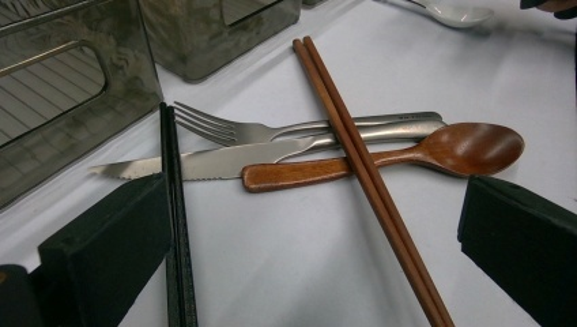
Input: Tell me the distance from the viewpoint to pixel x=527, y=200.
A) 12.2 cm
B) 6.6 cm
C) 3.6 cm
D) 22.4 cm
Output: B
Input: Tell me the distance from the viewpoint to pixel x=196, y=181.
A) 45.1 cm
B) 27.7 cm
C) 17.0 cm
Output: C
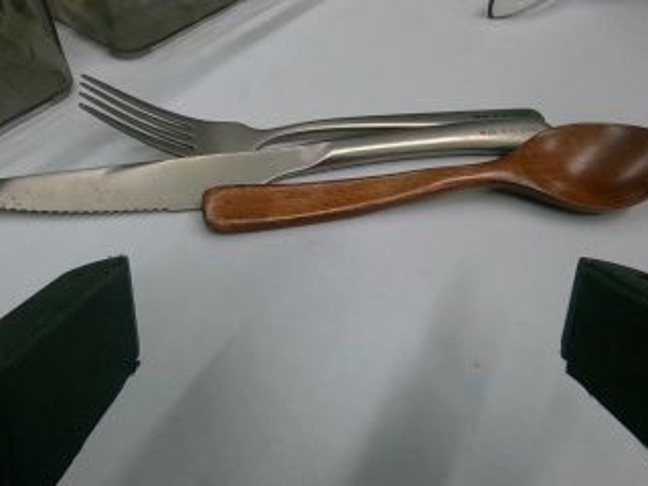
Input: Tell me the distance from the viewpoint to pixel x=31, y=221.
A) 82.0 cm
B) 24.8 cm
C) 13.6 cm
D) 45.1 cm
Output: C
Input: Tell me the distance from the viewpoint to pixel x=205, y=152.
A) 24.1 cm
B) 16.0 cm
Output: B
